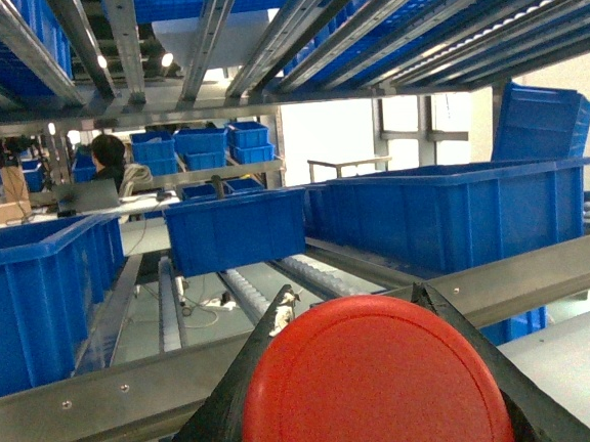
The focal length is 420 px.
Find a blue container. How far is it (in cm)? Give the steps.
Position in the image: (221, 234)
Edge pixels: (171, 242), (301, 218)
Size in pixels = √((301 − 171)² + (242 − 218)²) = 132 px
Physical size ≈ 31.7 cm
Distance = focal length × physical size ÷ size in pixels = 420 × 31.7 ÷ 132 = 100.9 cm
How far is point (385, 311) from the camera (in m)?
0.066
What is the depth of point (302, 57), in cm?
113.0
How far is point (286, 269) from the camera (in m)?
1.027
